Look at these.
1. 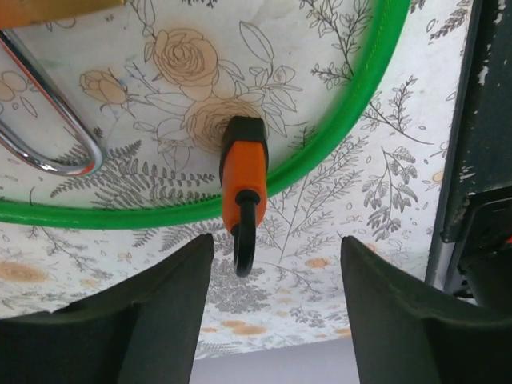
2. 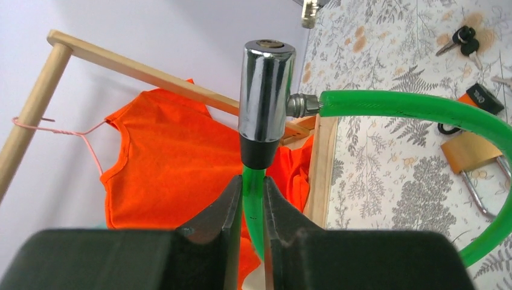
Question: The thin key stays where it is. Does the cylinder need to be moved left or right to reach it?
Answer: right

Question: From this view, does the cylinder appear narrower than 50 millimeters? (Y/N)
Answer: Y

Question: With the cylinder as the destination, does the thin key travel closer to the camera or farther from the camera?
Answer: closer

